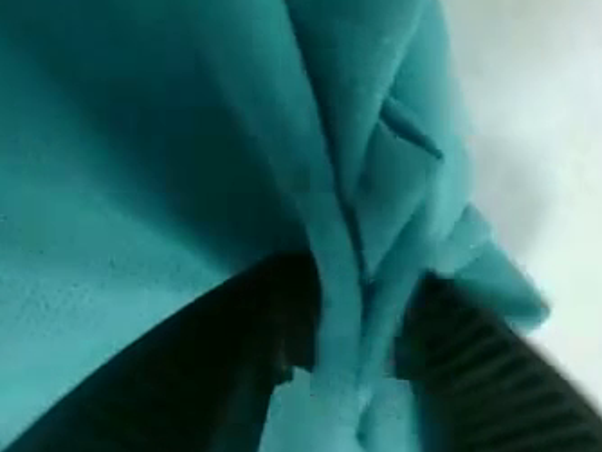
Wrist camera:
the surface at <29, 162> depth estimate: 141 mm
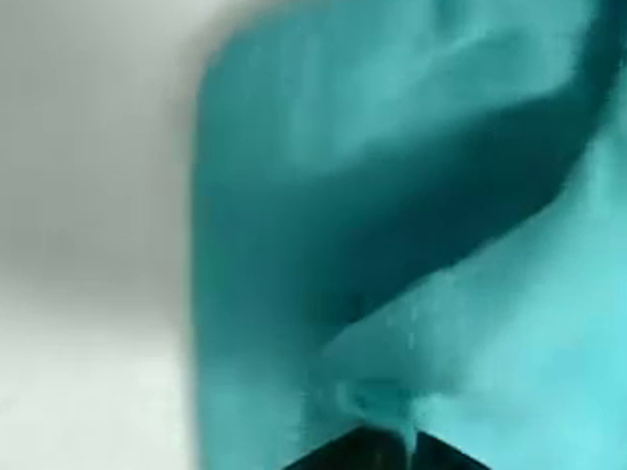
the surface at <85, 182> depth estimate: 133 mm
